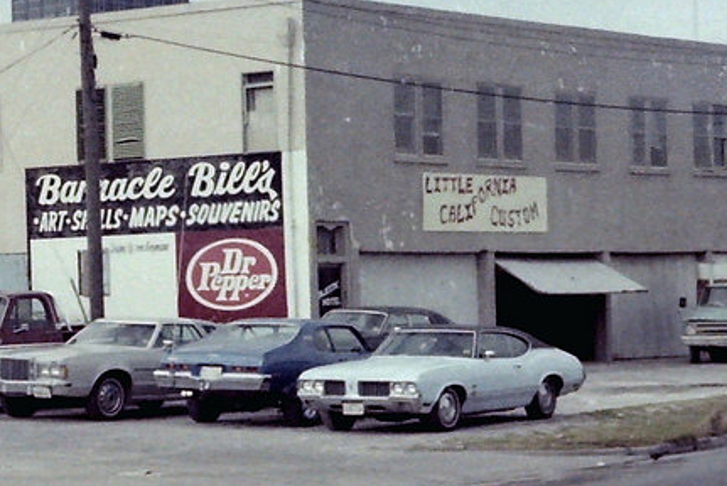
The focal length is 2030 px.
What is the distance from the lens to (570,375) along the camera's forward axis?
30236mm

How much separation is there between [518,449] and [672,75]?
29540 millimetres

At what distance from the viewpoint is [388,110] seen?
144 ft

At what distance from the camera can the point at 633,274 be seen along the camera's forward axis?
5169cm

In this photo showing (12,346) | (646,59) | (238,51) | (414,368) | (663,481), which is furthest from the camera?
(646,59)

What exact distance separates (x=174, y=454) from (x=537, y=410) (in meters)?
6.81

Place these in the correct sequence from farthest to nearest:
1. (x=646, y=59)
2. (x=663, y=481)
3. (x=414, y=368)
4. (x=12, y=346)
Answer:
(x=646, y=59), (x=12, y=346), (x=414, y=368), (x=663, y=481)

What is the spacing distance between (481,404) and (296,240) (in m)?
14.0

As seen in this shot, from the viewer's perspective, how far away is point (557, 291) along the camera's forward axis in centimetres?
4668

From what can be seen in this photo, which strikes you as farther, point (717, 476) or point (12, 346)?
point (12, 346)

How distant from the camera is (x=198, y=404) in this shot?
2996 cm

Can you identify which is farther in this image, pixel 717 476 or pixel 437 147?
pixel 437 147

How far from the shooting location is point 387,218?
43.5m

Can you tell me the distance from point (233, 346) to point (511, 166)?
1831cm

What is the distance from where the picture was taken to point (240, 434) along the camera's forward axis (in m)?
28.2

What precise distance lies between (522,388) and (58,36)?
20.3 m

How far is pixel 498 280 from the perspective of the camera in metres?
48.5

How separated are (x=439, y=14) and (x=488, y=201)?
14.7ft

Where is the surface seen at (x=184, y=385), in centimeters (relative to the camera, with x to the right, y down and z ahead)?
(-265, 211, 3002)

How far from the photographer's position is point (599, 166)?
50139 mm

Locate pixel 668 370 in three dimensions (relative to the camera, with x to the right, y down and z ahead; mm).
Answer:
(6797, 2834, 45737)

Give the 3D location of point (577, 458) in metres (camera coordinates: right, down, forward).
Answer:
(2.51, 2.52, 24.03)

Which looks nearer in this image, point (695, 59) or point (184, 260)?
point (184, 260)
